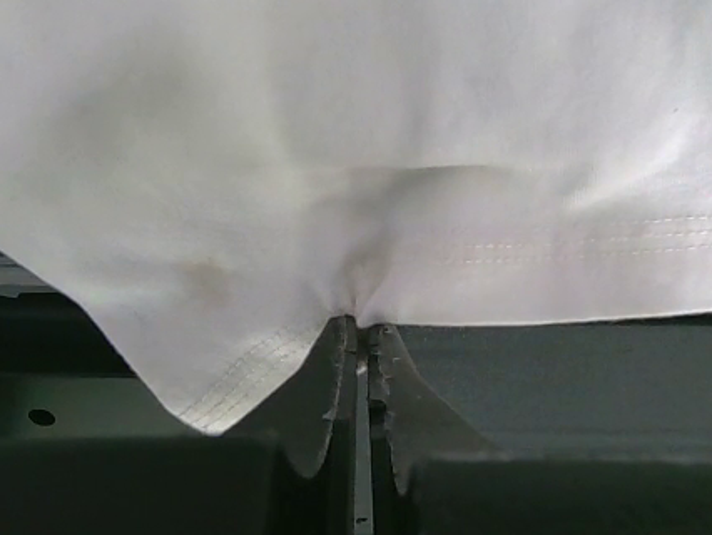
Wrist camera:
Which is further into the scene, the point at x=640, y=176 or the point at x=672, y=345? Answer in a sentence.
It's the point at x=672, y=345.

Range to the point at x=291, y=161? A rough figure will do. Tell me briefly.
5 inches or so.

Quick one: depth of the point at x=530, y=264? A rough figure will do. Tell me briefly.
Looks like 6 inches.

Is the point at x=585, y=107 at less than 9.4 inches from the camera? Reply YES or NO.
YES

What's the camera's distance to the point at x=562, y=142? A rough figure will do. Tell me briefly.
Depth: 5 inches.

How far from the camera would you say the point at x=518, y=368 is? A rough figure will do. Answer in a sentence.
It's 6 inches away.

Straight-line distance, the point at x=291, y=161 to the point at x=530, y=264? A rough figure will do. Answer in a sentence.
It's about 2 inches.

